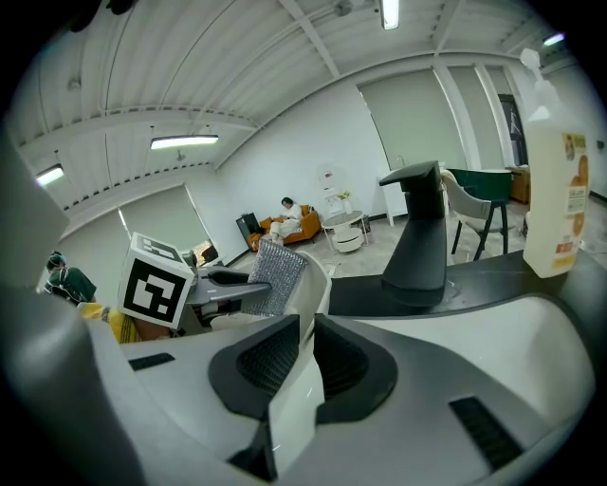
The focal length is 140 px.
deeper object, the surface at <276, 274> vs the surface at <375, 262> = surface at <375, 262>
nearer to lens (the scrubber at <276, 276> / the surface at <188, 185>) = scrubber at <276, 276>
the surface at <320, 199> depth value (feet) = 9.3
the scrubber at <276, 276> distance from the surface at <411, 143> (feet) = 9.7
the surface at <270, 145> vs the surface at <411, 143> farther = surface at <270, 145>
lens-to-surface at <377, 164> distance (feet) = 7.0
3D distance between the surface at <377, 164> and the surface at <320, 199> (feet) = 4.2
